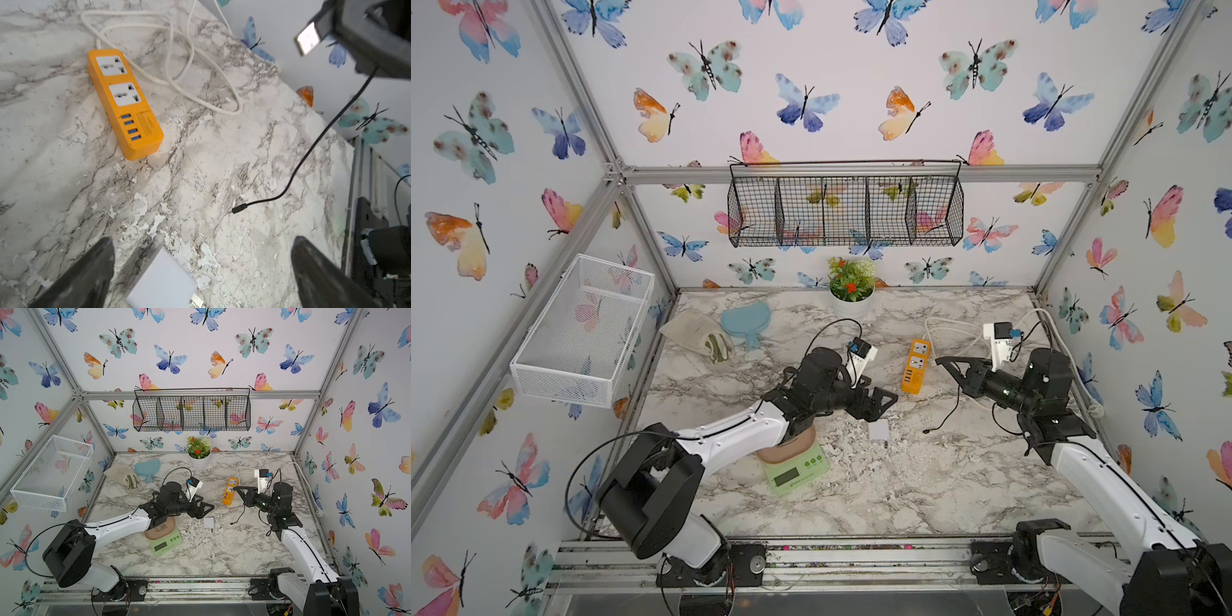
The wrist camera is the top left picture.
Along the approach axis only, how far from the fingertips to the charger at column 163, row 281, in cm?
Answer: Roughly 5.1cm ahead of the tips.
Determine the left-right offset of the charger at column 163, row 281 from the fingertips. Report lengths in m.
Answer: 0.034m to the left to line up with the charger at column 163, row 281.
